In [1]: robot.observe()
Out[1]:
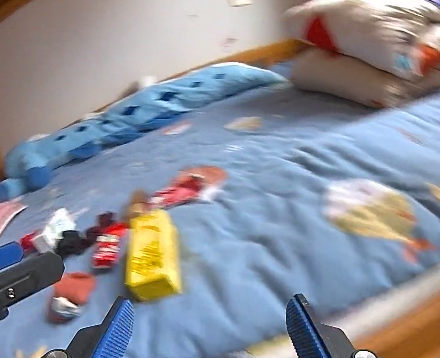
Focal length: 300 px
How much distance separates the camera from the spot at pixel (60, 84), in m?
approximately 1.310 metres
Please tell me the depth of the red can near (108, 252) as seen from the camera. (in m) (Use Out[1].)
approximately 0.388 metres
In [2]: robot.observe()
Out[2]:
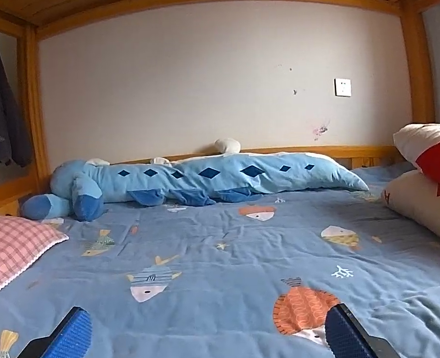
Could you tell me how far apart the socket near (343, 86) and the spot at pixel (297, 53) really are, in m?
approximately 0.277 metres
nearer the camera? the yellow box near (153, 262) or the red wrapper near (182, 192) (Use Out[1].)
the yellow box
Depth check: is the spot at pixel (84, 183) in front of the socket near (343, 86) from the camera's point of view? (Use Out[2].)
yes
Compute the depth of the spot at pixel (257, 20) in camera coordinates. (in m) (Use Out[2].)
approximately 1.287 metres
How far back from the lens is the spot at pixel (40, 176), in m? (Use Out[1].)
approximately 1.130 metres
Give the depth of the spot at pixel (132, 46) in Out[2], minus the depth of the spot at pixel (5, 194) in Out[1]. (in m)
0.199 metres
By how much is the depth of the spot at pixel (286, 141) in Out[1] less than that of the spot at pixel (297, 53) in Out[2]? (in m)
0.704 metres
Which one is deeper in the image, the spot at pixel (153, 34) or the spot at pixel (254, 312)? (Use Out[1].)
the spot at pixel (153, 34)
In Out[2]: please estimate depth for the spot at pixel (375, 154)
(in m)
approximately 1.356 metres
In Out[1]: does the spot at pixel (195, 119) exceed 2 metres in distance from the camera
no
